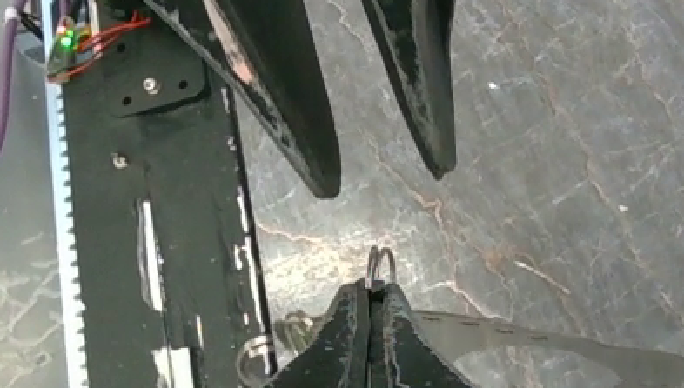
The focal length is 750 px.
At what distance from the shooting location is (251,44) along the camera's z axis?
142 mm

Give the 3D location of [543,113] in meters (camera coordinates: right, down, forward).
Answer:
(0.119, -0.047, 0.437)

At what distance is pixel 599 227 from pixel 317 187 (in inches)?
11.26

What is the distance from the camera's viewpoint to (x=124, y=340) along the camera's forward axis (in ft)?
1.507

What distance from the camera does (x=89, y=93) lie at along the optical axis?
512 millimetres

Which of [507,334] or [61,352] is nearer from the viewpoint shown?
[507,334]

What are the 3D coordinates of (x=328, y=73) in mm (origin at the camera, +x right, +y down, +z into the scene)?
(-8, -76, 479)

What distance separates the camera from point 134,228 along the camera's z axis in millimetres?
478

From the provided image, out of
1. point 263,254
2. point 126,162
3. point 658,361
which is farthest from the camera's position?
point 126,162

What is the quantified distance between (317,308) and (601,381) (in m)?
0.163

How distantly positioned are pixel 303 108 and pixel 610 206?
0.987 ft

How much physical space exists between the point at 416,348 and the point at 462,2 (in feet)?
1.299

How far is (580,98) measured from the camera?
434mm

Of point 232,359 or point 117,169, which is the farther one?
point 117,169

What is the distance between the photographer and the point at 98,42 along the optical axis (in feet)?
1.693

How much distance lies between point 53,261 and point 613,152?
1.151ft

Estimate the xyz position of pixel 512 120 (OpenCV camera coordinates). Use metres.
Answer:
(0.101, -0.043, 0.441)

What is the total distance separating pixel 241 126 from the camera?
48.5 cm

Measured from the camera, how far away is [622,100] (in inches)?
16.85

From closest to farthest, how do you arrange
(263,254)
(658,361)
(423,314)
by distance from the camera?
(658,361), (423,314), (263,254)

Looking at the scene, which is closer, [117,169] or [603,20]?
[603,20]

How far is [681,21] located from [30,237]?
1.395 feet

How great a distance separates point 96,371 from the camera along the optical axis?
0.458m
